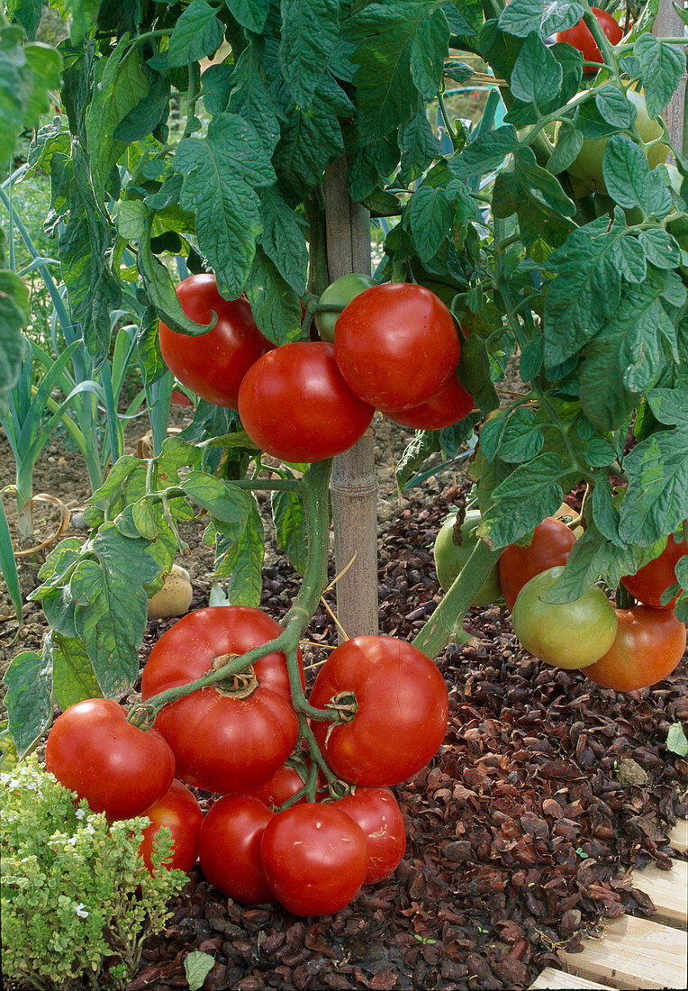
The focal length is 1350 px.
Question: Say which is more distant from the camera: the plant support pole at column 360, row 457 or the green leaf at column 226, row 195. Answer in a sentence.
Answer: Measured from the camera, the farther of the plant support pole at column 360, row 457 and the green leaf at column 226, row 195 is the plant support pole.

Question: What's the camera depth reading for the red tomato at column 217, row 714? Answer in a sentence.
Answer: The distance between the camera and the red tomato at column 217, row 714 comes out to 77.8cm.

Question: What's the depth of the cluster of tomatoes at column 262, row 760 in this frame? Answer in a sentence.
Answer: The cluster of tomatoes at column 262, row 760 sits 78.1cm from the camera.

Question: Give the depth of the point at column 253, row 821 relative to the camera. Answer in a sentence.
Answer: The distance from the camera to the point at column 253, row 821 is 79.7cm.

